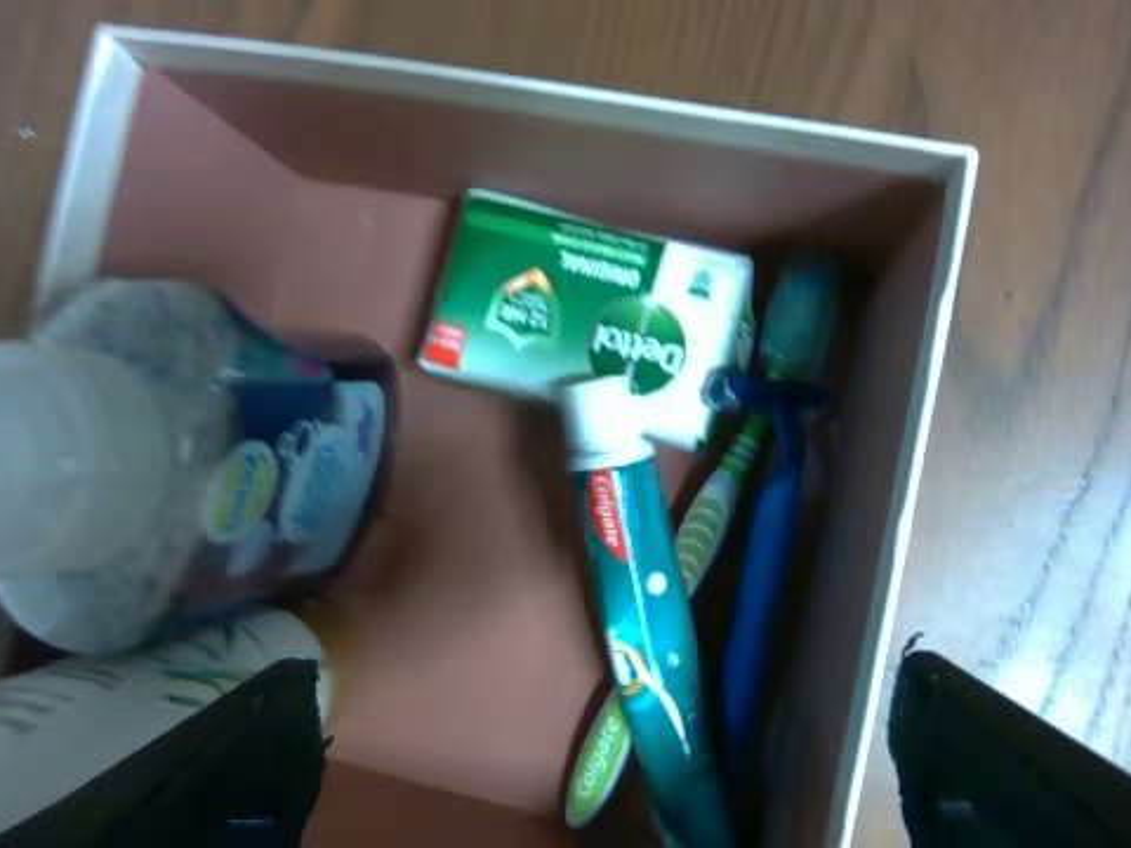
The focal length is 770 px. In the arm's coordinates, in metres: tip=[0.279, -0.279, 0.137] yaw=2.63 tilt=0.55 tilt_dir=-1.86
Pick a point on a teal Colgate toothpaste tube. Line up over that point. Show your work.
Teal Colgate toothpaste tube: pixel (627, 531)
Spot straight below the gripper: (639, 587)
Gap right in the picture ≈ -0.003 m
Gap up in the picture ≈ 0.014 m
Picture right, in the arm's axes = (cos(yaw), sin(yaw)) = (cos(2.63), sin(2.63)) = (-0.872, 0.490)
Picture up, in the arm's axes = (-sin(yaw), cos(yaw)) = (-0.490, -0.872)
Move = gap right × picture right + gap up × picture up = -0.003 × (-0.872, 0.490) + 0.014 × (-0.490, -0.872) = (-0.004, -0.014) m
Target = tip + move = (0.279, -0.279) + (-0.004, -0.014) = (0.275, -0.293) m
Length of the move = √((-0.004)² + (-0.014)²) = 0.015 m
Lined up already (within 0.02 m)? 0.015 < 0.02, so yes
